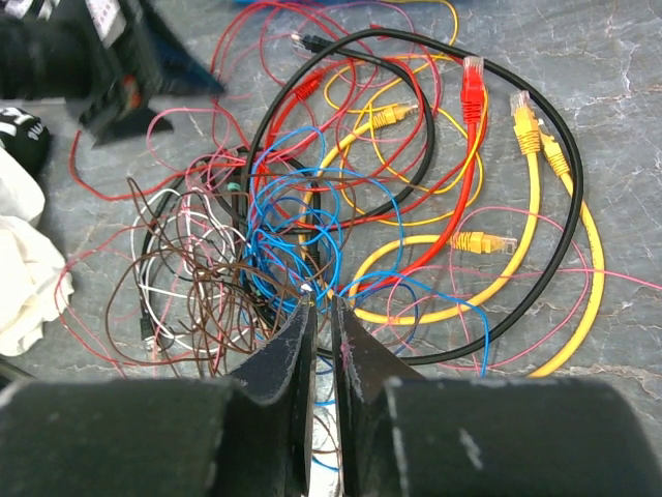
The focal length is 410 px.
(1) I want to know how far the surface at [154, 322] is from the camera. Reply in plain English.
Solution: It's roughly 38.3 cm from the lens.
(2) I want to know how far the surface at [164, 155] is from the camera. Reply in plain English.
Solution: It's roughly 45.3 cm from the lens.
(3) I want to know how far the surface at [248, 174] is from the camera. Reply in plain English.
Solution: It's roughly 36.4 cm from the lens.
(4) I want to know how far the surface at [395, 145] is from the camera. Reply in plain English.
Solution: It's roughly 34.2 cm from the lens.
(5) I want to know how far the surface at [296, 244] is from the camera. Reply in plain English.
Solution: It's roughly 33.2 cm from the lens.
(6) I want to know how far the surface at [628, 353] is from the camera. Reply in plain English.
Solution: It's roughly 24.0 cm from the lens.
